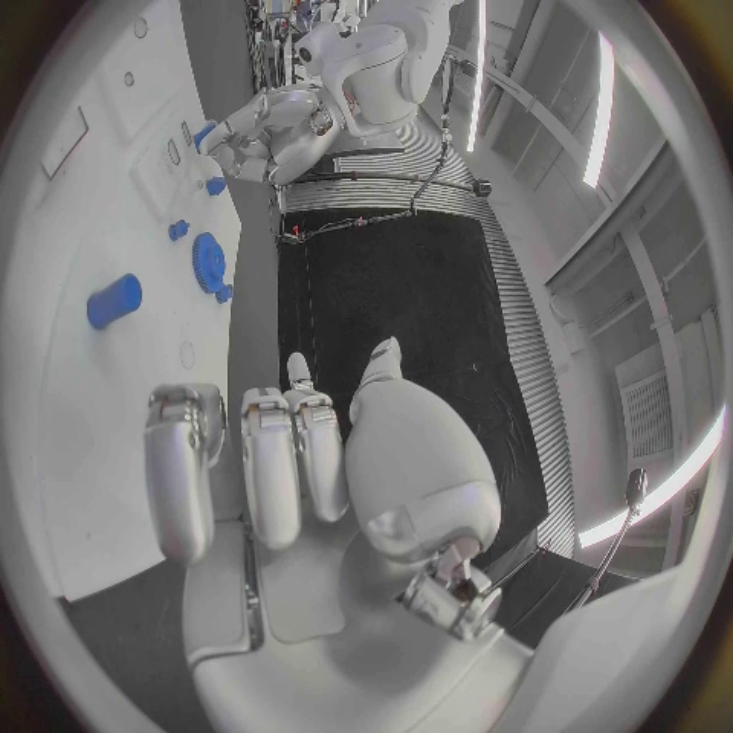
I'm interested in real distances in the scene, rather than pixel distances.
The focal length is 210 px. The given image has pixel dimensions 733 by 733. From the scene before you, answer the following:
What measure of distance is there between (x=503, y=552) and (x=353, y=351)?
3.870 feet

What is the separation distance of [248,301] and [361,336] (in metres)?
0.629

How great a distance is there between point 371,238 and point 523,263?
4.600 ft

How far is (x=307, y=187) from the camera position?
1.050 metres

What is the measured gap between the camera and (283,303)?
36.27 inches

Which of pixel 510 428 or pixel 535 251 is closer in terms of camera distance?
pixel 510 428

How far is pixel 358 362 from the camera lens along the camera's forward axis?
36.98 inches

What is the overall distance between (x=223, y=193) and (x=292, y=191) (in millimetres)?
1016

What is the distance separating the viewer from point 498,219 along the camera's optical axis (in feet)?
4.785

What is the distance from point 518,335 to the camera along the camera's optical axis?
118.5cm

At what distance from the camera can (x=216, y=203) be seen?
22.1cm

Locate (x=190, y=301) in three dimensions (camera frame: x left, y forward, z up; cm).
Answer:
(18.3, 17.4, 5.7)

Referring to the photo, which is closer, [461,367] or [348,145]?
[348,145]

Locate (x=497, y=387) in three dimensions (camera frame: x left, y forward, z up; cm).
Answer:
(-79.2, 103.5, -9.4)

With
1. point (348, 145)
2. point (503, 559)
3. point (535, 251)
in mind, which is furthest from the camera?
point (535, 251)

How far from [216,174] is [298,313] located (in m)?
0.728

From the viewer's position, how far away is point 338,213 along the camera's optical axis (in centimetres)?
99.3

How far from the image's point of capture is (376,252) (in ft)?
3.424

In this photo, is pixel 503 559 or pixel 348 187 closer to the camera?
pixel 503 559

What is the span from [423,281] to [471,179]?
1.510 meters

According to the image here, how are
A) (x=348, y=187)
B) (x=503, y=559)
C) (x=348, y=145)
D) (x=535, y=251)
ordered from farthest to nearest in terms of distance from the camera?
(x=535, y=251) > (x=348, y=187) > (x=503, y=559) > (x=348, y=145)

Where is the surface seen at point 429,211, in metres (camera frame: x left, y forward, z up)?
(-0.456, 1.154, 0.810)

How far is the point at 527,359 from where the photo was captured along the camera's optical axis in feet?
3.825
